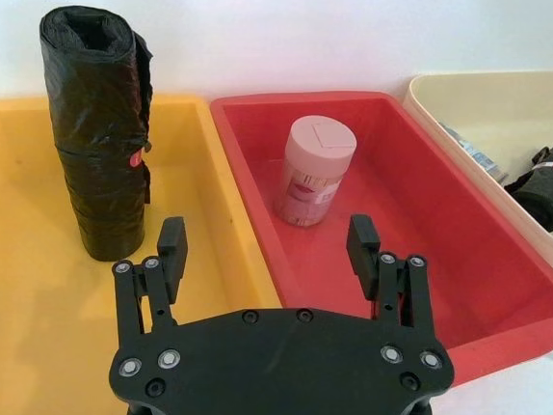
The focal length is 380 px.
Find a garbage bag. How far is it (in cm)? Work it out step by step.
Pixel: (98, 127)
Endpoints: (54, 138), (148, 126)
Span in the image = sqrt((148 - 54)^2 + (138 - 126)^2) = 95 px
Real span: about 4.9 cm
Depth = focal length * real span / span in the image = 380 * 4.9 / 95 = 19.6 cm
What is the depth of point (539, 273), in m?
0.253
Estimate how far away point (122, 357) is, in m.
0.119
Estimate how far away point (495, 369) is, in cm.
20.1
